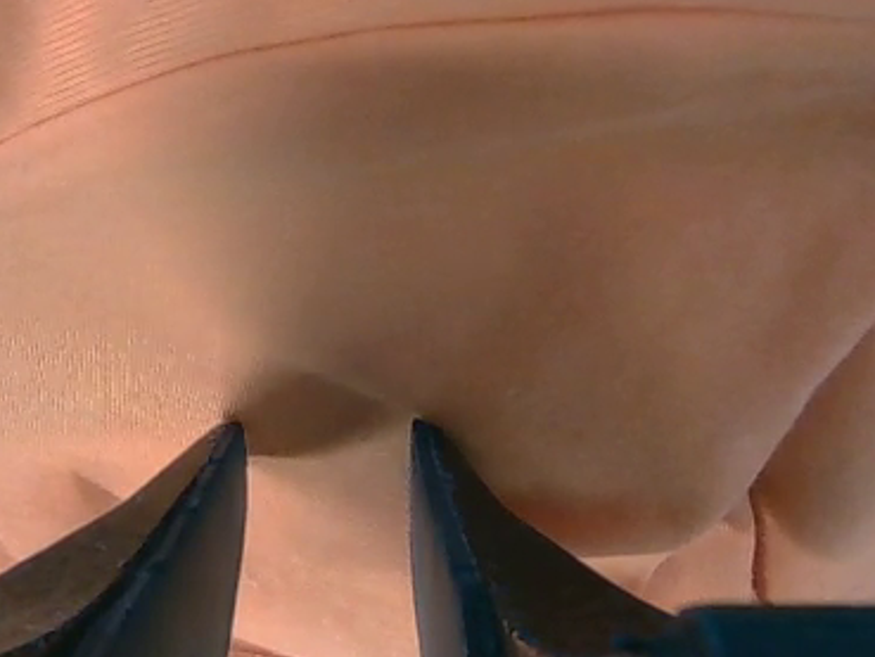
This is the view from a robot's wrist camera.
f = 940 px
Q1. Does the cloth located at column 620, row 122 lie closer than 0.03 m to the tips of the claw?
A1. no

